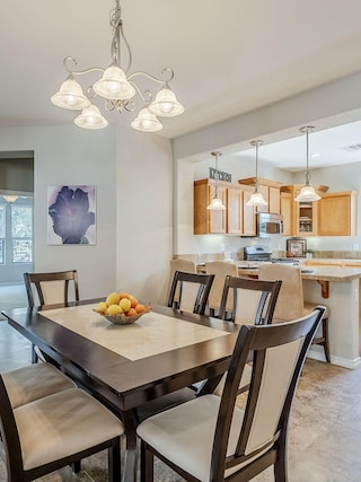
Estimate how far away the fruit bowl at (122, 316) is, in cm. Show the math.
Edges: (93, 311), (151, 307)
True size ~ 33.6 cm
Size in the image = sqrt((151 - 93)**2 + (311 - 307)**2) = 58 px
Focal length ~ 330 px
Distance = focal length * true size / size in the image = 330 * 33.6 / 58 = 191.2 cm
